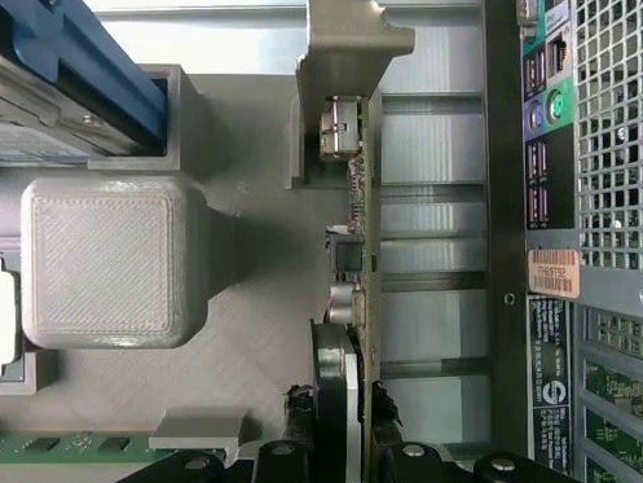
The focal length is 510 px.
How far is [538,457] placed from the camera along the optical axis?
218mm

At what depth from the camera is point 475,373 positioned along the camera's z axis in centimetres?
23.3

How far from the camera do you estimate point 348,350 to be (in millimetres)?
135

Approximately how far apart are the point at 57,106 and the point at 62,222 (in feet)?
0.18

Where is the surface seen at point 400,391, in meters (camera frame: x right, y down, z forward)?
(0.036, 0.069, 0.233)

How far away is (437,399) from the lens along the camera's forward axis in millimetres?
233

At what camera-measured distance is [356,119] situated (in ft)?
0.45

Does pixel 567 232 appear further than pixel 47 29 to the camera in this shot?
Yes

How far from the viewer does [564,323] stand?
0.22m

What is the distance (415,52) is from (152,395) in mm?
193

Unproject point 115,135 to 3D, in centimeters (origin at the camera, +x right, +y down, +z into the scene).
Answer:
(-6.3, -3.2, 15.6)

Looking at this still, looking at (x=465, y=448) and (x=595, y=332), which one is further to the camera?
(x=465, y=448)

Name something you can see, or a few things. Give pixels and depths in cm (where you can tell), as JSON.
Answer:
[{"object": "gpu", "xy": [357, 263], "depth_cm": 14.8}, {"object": "grey bracket", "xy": [342, 45]}]

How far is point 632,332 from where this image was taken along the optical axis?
0.584 ft

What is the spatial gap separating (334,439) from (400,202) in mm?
128

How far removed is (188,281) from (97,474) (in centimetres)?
18.1

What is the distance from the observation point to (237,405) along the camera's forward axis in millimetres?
224

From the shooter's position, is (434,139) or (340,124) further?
(434,139)
